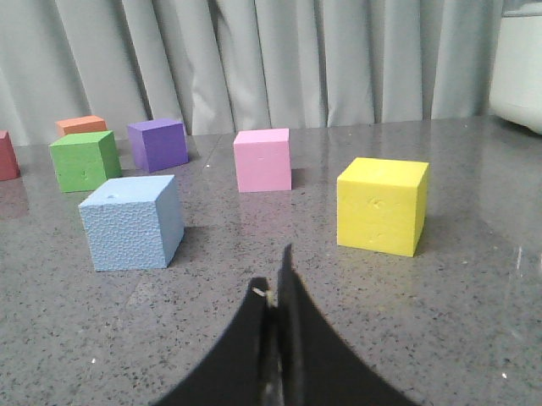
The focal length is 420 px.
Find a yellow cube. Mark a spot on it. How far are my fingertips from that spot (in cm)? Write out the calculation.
Where the fingertips would meet: at (279, 307), depth ≈ 11.7 cm
Yellow cube: at (383, 206), depth ≈ 32.3 cm
Forward = object depth − fingertip depth = 32.3 − 11.7 = 20.6 cm
Right of the fingertips ≈ 8.6 cm
Down from the fingertips ≈ -2.1 cm
Distance = √(forward² + right² + down²) = √(20.6² + 8.6² + (-2.1)²) = 22.4 cm
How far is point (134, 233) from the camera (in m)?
0.330
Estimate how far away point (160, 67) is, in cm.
73.5
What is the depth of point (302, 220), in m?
0.404
